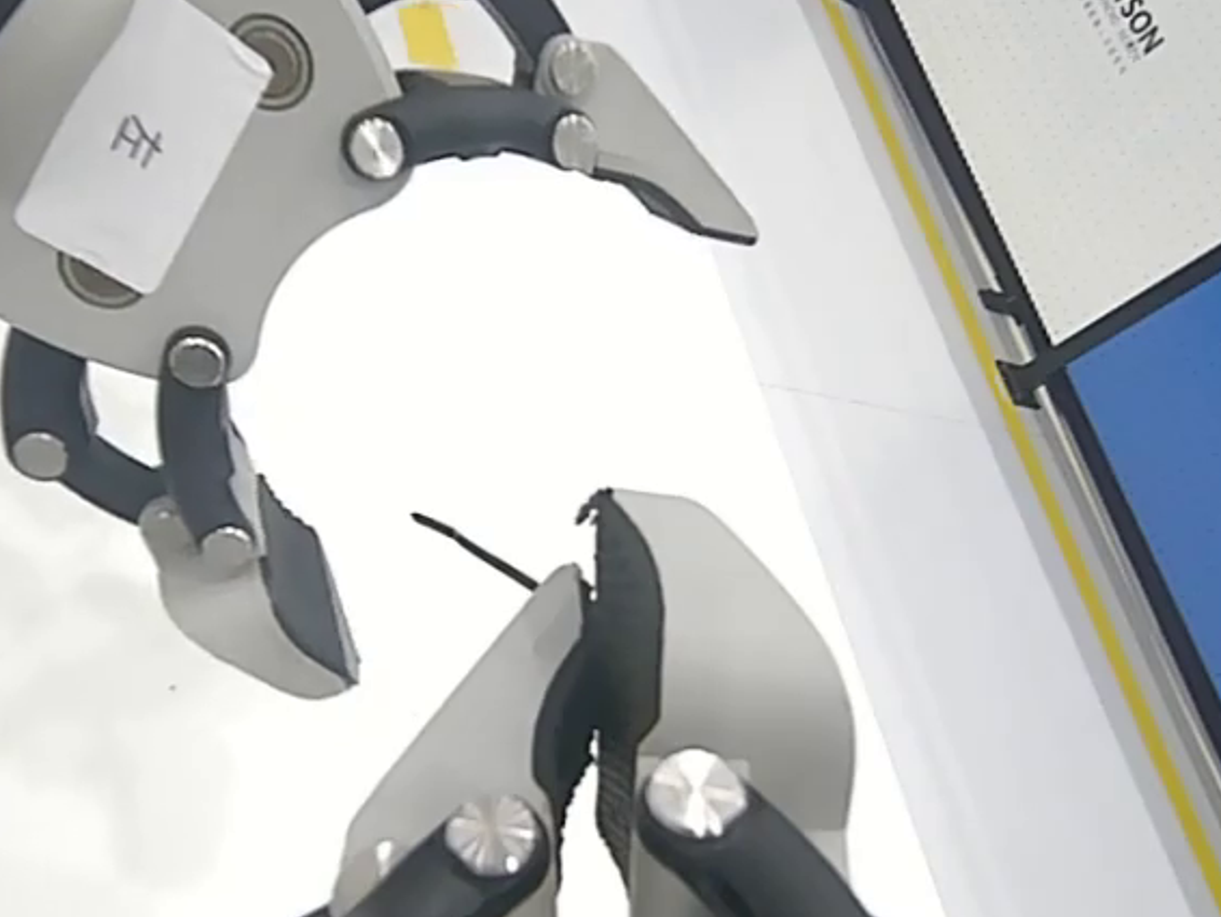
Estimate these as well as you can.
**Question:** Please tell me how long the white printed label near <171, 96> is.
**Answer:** ~40 millimeters.

